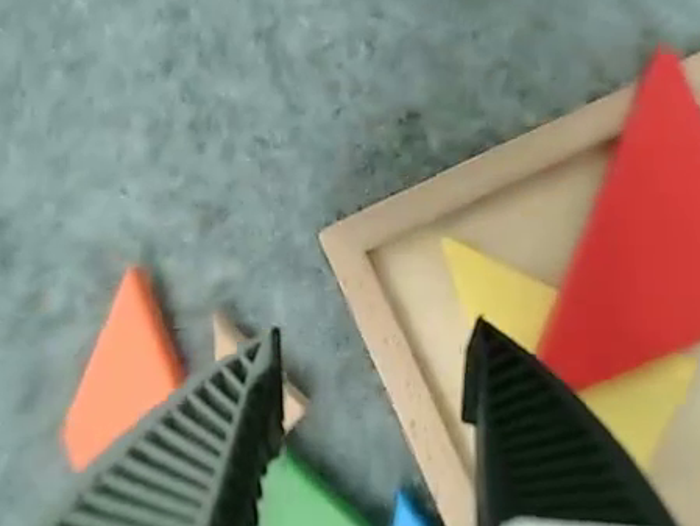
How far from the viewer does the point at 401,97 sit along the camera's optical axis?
0.170m

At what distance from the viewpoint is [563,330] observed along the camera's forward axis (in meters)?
0.161

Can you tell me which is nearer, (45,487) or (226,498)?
(226,498)

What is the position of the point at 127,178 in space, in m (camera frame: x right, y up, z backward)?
(-0.057, 0.022, -0.181)

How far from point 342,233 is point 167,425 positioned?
2.96 inches

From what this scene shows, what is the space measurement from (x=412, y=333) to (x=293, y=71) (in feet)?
0.230

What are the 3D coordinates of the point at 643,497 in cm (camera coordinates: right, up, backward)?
(3.4, -2.7, -8.4)

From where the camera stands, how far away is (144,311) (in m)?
0.178

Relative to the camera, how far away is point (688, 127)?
152 mm

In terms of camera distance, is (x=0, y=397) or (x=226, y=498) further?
(x=0, y=397)

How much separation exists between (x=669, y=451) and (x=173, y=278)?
0.409ft

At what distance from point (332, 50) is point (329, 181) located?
32mm

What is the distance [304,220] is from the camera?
176 millimetres

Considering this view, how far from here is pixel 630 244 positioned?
15.7 centimetres

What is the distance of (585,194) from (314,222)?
0.211ft

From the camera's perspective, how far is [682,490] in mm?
166

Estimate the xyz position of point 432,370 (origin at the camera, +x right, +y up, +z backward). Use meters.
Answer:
(0.020, -0.026, -0.171)

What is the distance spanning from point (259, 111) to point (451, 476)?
0.099m

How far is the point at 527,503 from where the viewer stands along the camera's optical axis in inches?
3.32

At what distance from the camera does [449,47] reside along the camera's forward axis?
16.7 cm

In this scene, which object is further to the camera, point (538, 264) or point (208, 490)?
point (538, 264)
